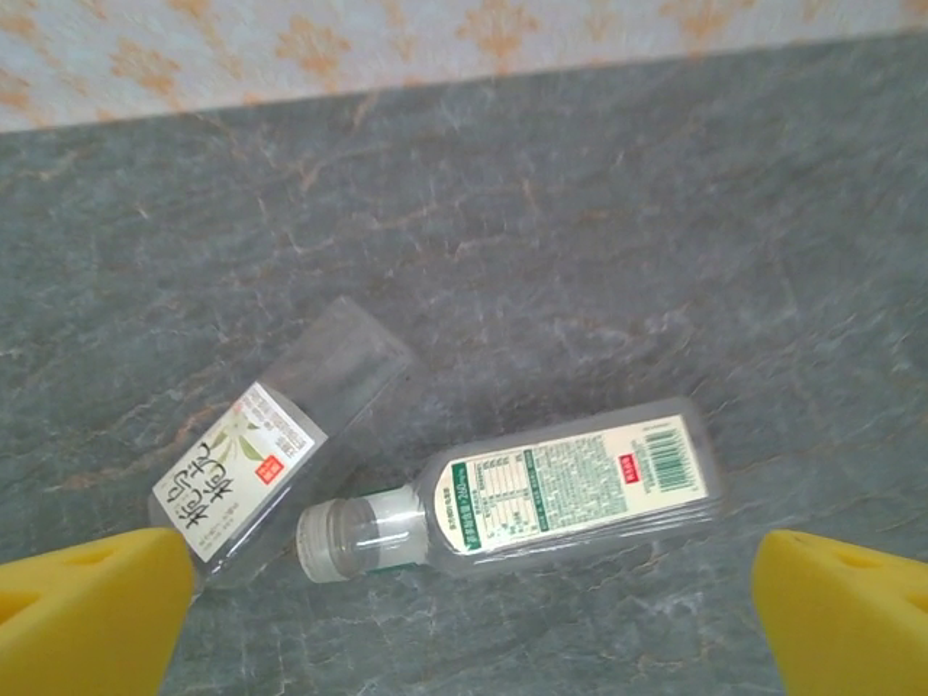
Side of the bottle at (x=606, y=482) the gripper is on (as seen in the image): left
Horizontally, the gripper falls on this side of the green-and-white label at (x=561, y=486) in the photo: left
